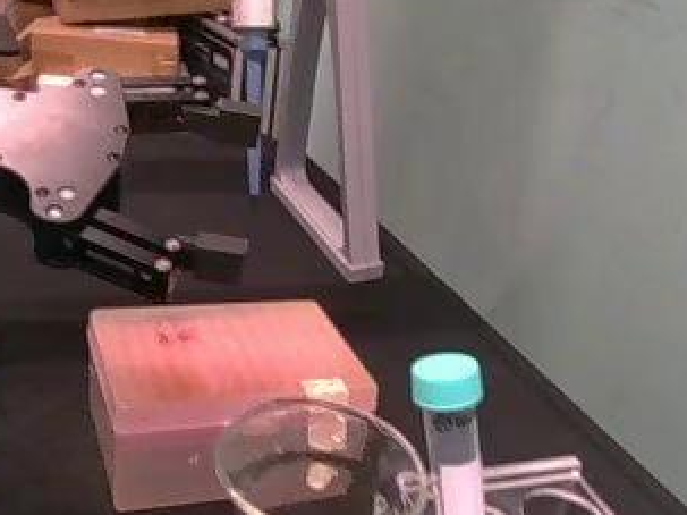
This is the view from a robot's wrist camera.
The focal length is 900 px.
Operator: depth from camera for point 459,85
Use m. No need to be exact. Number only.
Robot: 1.25
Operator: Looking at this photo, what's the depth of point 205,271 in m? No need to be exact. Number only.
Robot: 0.32
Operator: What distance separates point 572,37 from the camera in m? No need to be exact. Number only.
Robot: 1.04
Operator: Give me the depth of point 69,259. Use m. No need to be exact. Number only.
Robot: 0.32
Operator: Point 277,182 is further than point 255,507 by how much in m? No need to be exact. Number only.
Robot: 0.56
